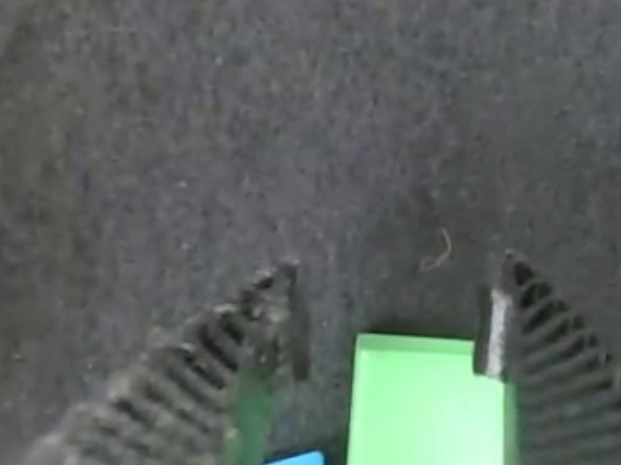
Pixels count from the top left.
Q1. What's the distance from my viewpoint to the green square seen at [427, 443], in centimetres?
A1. 14.0

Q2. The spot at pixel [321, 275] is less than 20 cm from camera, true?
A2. yes

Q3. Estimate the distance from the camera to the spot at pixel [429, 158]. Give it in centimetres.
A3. 13.9

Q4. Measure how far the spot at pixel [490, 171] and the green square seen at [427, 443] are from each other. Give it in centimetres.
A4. 4.6

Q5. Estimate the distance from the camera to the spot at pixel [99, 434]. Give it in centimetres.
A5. 9.5

